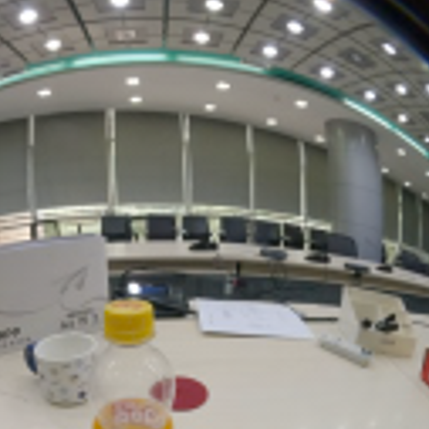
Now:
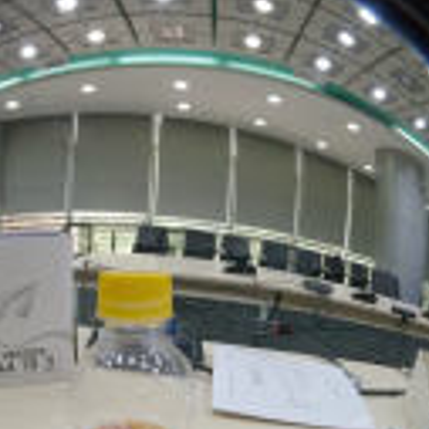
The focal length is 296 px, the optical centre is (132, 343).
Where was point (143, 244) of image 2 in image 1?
[108, 233]
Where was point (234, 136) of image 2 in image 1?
[186, 122]
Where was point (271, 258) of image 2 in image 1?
[231, 232]
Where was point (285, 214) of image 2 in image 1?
[240, 189]
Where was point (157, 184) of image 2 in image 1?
[115, 175]
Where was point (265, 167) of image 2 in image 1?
[217, 147]
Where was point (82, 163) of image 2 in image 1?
[42, 163]
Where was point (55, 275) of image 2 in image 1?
[98, 260]
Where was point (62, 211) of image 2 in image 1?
[27, 210]
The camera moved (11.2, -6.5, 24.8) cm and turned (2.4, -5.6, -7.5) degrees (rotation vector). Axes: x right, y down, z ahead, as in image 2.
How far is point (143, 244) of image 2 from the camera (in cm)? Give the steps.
Same point in image 1: (108, 233)
Lens distortion: too large to triangulate
Depth by eye ≈ 441.5 cm
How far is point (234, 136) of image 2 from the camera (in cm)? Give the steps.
Same point in image 1: (186, 122)
Lens distortion: too large to triangulate
Depth by eye ≈ 406.8 cm
